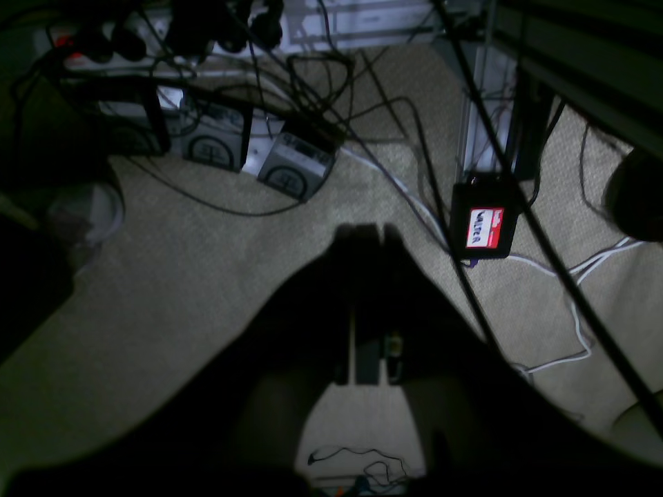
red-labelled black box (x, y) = (484, 225)
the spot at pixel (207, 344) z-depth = 1.01 m
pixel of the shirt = not in view
